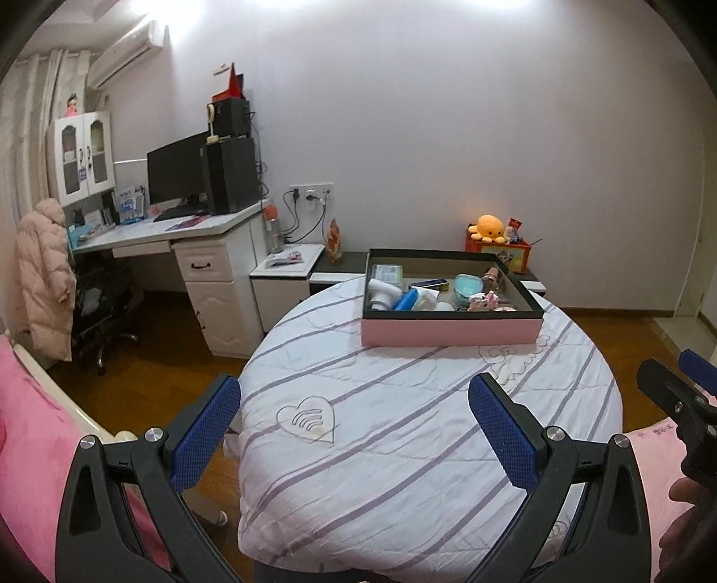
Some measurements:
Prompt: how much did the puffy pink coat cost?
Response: can't tell from a photo

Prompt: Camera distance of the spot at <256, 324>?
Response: about 138.7cm

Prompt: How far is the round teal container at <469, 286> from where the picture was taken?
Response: about 46.2cm

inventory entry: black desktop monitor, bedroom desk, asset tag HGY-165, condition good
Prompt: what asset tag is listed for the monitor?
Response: the monitor's asset tag is HGY-165.

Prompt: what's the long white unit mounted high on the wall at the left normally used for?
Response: cooling or heating the room

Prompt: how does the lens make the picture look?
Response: it's a wide fisheye-style view with curved lines and dark rounded corners.

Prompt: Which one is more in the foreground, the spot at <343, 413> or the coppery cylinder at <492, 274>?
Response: the spot at <343, 413>

